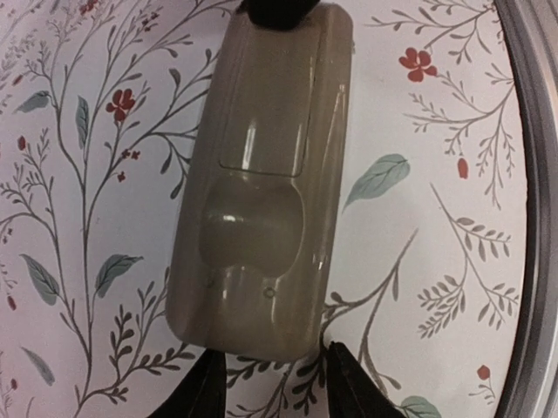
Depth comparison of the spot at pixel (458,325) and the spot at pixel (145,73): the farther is the spot at pixel (145,73).
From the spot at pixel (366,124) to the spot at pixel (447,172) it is 38 millimeters.
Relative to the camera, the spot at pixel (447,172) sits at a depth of 103 millimeters.
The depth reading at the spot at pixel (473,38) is 112 millimeters.
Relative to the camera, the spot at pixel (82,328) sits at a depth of 101 millimeters.
